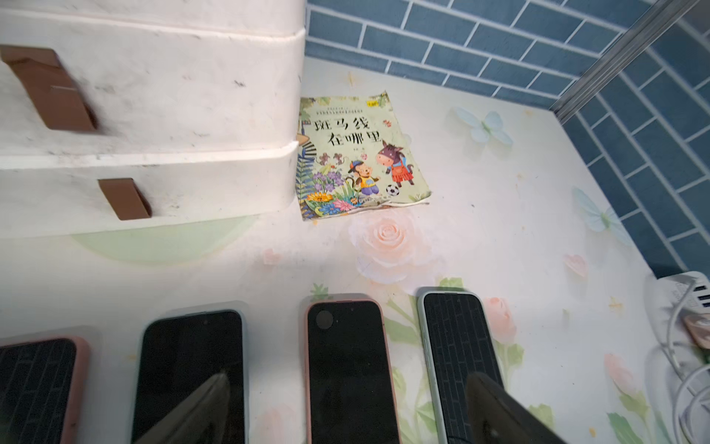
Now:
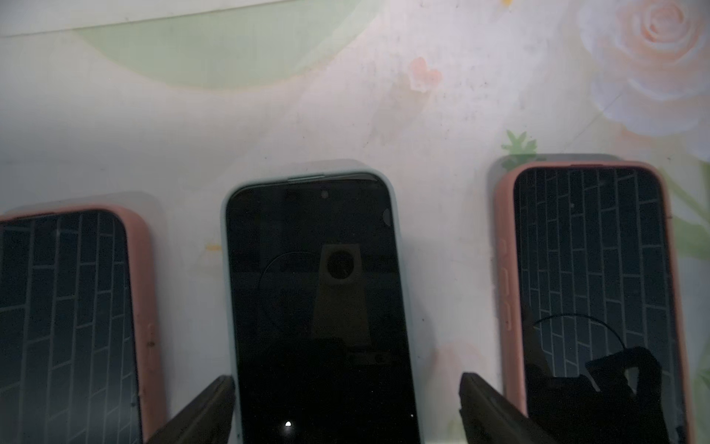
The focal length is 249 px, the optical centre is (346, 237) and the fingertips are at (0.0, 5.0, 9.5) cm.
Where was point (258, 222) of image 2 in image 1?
[163, 340]
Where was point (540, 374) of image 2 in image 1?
[319, 422]
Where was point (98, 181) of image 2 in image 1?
[63, 320]
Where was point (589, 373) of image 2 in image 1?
[347, 419]
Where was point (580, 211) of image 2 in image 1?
[341, 324]
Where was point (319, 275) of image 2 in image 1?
[195, 369]
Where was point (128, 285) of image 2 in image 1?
[69, 385]
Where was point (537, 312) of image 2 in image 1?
[318, 382]
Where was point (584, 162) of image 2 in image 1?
[343, 299]
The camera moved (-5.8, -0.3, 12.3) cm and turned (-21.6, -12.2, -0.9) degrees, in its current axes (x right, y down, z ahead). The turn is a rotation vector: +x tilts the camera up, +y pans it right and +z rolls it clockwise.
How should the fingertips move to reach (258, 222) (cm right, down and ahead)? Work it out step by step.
Match in image 1: (163, 340)
Lens distortion: small
Corrected for the turn = (163, 340) rotated by (21.6, 12.2, 0.9) degrees = (243, 233)
Shift in x = 243 - 258 = -15 px
Pixels from centre = 243 - 346 = -103 px
Depth = (focal length × move right - pixels from centre × move ahead) / shift = (249 × (-5.8) - (-103) × 12.3) / (-15) = (-1444.2 - (-1266.9)) / (-15) = -177.3 / (-15) = 11.8 cm
Right of the camera = (x - centre x) × depth / focal length = (258 - 346) × 11.8 / 249 = -4.2 cm
Down from the camera = (y - centre y) × depth / focal length = (222 - 237) × 11.8 / 249 = -0.7 cm
Offset = (right, down, depth) - fingertips = (-4.2, -0.7, 11.8) - (0.0, 5.0, 9.5) = (-4.2, -5.7, 2.3) cm
Is that point where the fingertips would close? no
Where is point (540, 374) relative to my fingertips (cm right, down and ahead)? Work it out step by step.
Match in image 1: (319, 422)
Lens distortion: small
Corrected for the turn = (319, 422) rotated by (21.6, 12.2, 0.9) degrees = (371, 304)
Shift in x = 371 - 540 = -169 px
Pixels from centre = 371 - 346 = 25 px
Depth = (focal length × move right - pixels from centre × move ahead) / shift = (249 × (-5.8) - 25 × 12.3) / (-169) = (-1444.2 - 307.5) / (-169) = -1751.7 / (-169) = 10.4 cm
Right of the camera ≈ 8.1 cm
Down from the camera ≈ 5.3 cm
Offset = (right, down, depth) - fingertips = (8.1, 5.3, 10.4) - (0.0, 5.0, 9.5) = (8.1, 0.3, 0.9) cm
Is that point where the fingertips would close? no
